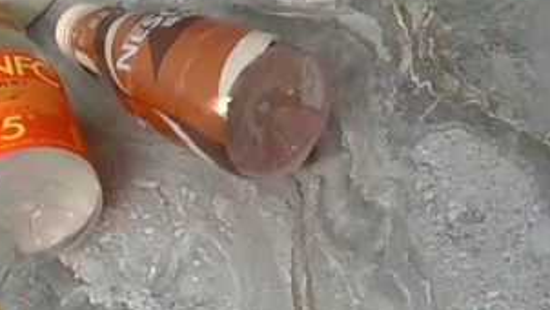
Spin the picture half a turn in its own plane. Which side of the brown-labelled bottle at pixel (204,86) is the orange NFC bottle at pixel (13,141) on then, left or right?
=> Right.
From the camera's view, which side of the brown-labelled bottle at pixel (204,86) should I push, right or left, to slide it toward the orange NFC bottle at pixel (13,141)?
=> Right.
